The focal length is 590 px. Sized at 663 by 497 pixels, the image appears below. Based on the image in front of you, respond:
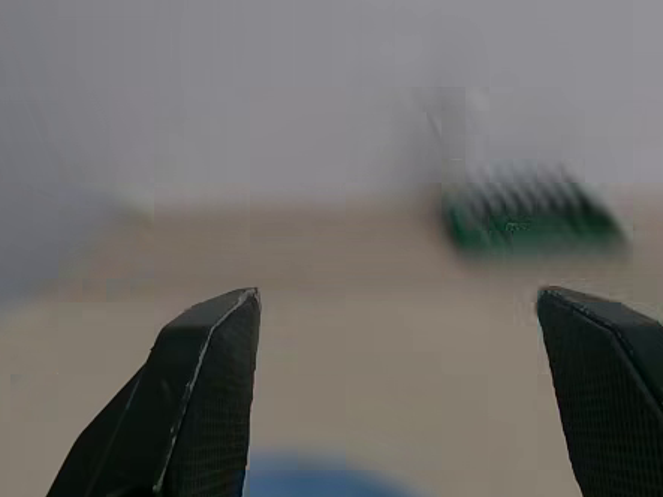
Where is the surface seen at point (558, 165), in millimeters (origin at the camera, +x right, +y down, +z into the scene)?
(229, -84, 590)

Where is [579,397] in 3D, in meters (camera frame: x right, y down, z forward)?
(0.036, 0.021, 0.083)

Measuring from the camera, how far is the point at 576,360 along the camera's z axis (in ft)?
0.28

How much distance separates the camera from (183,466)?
6.2 centimetres

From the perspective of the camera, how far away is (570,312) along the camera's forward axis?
0.290 feet

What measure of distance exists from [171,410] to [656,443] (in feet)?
0.17

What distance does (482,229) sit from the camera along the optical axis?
19.80 inches

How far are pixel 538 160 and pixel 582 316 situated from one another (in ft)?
1.79

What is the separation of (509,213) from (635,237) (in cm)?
10.3

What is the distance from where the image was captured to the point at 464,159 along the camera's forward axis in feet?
1.94

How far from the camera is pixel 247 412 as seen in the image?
89 mm

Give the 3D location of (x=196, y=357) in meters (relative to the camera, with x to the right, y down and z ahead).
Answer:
(-0.016, 0.013, 0.071)

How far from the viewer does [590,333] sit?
0.08 m

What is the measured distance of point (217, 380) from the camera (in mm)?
75

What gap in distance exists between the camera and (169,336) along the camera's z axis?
0.08 meters
